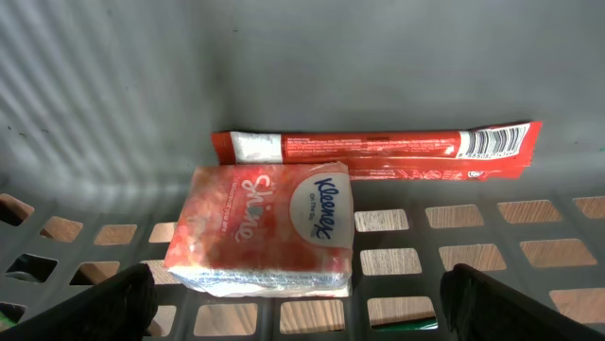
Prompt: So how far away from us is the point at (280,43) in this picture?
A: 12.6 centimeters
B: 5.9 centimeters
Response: A

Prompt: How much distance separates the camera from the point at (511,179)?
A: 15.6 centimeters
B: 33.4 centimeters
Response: A

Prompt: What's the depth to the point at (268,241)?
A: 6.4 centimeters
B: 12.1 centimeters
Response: B

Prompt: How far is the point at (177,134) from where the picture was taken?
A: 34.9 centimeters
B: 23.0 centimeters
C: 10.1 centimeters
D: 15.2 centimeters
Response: D

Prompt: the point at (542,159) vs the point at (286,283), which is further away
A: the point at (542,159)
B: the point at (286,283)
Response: A

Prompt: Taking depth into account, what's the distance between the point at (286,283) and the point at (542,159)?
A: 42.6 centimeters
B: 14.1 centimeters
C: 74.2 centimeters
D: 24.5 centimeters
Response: B

